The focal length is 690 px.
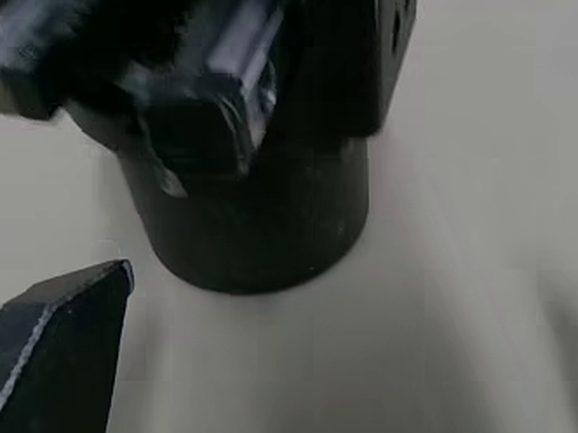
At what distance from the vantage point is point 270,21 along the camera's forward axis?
2.80 inches

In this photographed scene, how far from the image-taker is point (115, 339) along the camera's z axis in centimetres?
9.5

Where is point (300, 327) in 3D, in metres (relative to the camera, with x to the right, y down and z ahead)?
(0.002, 0.020, 0.126)

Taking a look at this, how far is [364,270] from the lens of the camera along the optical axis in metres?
0.133

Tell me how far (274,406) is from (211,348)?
0.017 m

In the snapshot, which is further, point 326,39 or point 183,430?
point 183,430

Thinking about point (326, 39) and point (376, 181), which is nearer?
point (326, 39)

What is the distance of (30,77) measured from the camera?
0.073 m

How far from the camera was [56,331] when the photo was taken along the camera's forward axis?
74mm

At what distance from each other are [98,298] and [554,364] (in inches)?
2.95

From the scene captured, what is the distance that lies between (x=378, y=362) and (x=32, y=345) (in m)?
0.065

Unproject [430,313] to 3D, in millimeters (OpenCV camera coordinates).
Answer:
(26, 17, 124)

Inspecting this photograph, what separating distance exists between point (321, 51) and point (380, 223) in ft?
0.222

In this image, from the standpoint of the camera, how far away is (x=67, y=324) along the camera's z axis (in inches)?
3.06

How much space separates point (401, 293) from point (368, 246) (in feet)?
0.044

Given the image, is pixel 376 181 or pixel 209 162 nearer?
pixel 209 162

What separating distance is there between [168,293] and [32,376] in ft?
0.221

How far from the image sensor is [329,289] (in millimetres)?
131

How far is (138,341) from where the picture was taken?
12.9 centimetres

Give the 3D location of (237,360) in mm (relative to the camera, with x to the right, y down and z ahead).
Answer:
(-9, 25, 123)

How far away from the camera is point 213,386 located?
120 mm
